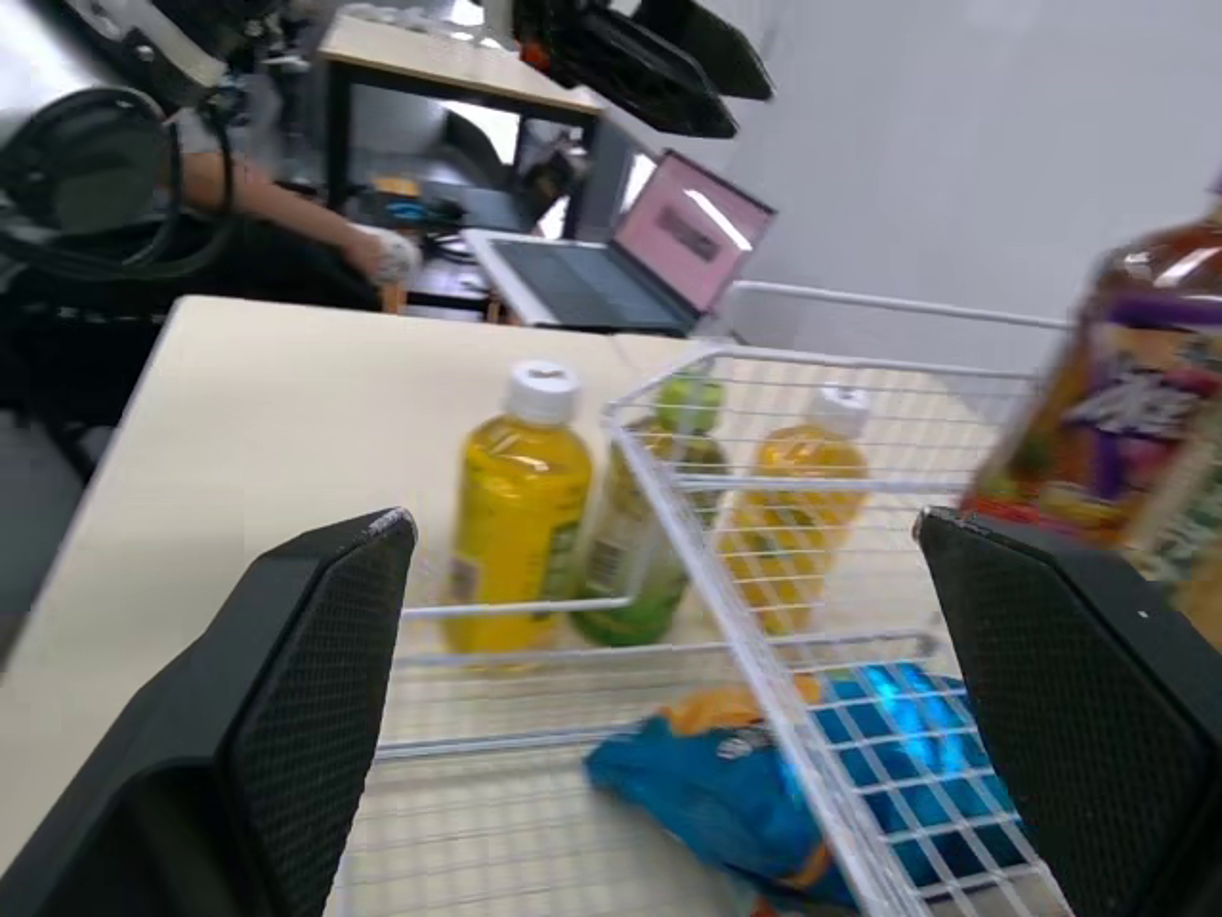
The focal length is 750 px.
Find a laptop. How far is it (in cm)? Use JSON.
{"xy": [631, 249], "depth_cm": 129.7}
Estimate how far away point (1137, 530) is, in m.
0.213
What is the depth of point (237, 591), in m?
0.070
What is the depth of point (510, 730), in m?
0.376
